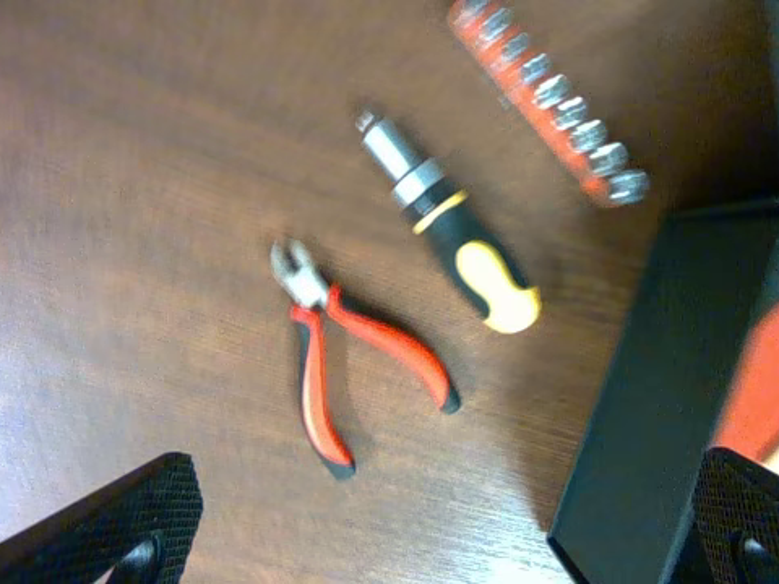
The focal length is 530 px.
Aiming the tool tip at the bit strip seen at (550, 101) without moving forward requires 4.6 cm right and 4.6 cm up.
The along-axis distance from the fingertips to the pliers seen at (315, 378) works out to 12.1 cm.
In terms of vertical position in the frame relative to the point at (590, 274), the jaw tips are further down.
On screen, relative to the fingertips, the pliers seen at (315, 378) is higher.
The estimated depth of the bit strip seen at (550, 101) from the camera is 23.7 cm.
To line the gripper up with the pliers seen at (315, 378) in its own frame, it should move 5.9 cm left and 6.4 cm down.
